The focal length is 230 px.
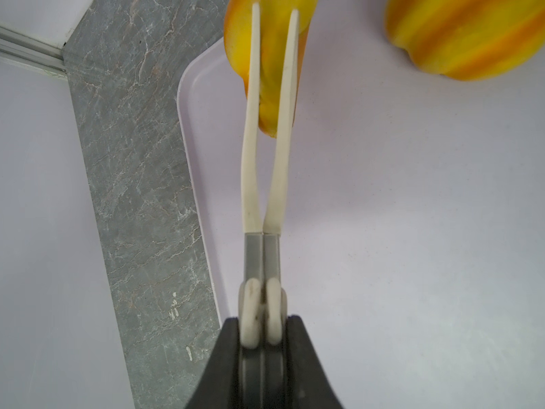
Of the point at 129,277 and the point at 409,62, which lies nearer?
the point at 409,62

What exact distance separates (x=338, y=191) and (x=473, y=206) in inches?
3.02

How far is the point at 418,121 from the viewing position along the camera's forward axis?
15.0 centimetres

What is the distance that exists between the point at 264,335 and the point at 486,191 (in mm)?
148

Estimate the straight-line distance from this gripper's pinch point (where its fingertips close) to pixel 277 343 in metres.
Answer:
0.028

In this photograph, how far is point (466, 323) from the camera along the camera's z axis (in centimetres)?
14.9

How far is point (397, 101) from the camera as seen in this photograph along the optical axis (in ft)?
0.503

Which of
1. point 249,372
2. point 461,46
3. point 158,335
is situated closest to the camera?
point 249,372

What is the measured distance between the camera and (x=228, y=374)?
0.066 meters

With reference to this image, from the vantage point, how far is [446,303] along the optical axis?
15.3 centimetres

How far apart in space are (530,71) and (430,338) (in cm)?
15.2

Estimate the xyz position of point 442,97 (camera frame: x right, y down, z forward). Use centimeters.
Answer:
(10.1, -5.9, 14.3)

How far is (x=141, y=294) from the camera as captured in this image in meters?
0.319

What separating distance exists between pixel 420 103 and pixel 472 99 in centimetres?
2.4

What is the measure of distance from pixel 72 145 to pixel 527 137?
23.38 inches

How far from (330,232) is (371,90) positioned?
0.098 metres

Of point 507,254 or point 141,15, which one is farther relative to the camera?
point 141,15

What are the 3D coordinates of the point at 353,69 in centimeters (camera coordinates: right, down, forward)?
(5.6, -8.8, 16.3)

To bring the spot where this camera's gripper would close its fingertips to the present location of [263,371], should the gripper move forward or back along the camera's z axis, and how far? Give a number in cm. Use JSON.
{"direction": "back", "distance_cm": 2.7}

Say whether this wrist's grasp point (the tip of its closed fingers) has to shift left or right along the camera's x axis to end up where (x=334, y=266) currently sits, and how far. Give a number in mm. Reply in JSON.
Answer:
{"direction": "right", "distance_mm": 54}

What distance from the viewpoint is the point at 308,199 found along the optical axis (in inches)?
7.39

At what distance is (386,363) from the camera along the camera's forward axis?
0.173m

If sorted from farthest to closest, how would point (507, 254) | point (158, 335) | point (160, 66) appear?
point (158, 335)
point (160, 66)
point (507, 254)

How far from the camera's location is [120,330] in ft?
1.173

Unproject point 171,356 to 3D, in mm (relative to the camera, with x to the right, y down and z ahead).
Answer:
(-134, 188, 299)

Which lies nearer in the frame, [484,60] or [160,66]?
[484,60]

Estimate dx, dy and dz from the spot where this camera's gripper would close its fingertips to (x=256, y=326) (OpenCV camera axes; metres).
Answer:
(0.002, -0.016, -0.026)
